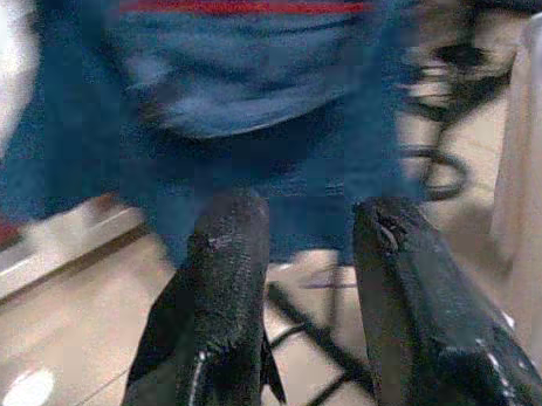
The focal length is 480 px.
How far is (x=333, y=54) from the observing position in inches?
15.25

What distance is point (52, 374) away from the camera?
3.212 ft

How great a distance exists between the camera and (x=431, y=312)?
62 mm

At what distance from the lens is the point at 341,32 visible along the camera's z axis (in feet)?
1.25

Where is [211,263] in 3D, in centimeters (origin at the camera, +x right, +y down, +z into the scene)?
(-0.9, 0.9, 7.0)

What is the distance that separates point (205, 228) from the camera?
82 millimetres

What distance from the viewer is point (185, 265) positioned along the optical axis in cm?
7.6

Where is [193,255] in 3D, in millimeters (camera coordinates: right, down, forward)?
(-12, 8, 75)

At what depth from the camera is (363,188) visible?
488 millimetres

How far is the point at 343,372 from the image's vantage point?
94.8 cm

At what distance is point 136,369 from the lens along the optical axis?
66mm
